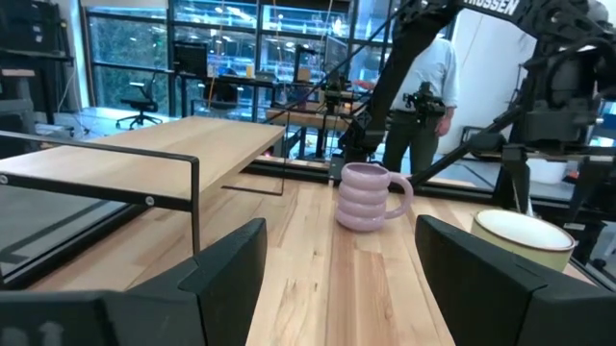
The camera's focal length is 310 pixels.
(1) Assuming they are the same real size, which would fill more of this camera's frame, the cream mug at (521, 234) or the lavender mug at (362, 214)?
Solution: the cream mug
(2) Suppose the cream mug at (521, 234) stays put and the lavender mug at (362, 214) gets nudged toward it. Seen from the camera, does the lavender mug at (362, 214) slide left or right?
Solution: right
(3) To reach the lavender mug at (362, 214) starting at the cream mug at (521, 234), which would be the wrong way to move in the image, right or left?
Solution: right
